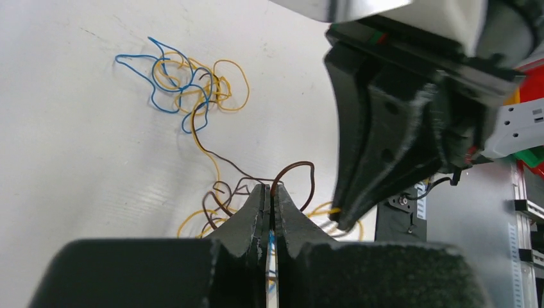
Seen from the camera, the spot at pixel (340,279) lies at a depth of 3 cm.
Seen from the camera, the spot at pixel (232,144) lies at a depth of 36 cm.
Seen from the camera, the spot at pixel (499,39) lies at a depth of 12 cm.
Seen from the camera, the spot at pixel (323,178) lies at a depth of 42 cm.
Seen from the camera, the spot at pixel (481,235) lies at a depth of 61 cm.
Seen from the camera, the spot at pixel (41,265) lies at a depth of 25 cm.
